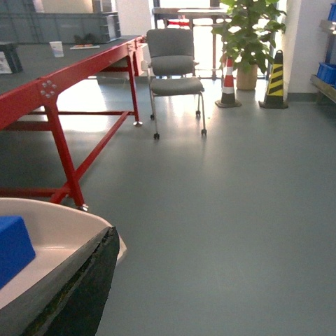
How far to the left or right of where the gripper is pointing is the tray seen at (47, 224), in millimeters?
Left: 165mm.

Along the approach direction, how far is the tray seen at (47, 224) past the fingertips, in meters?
0.132m.

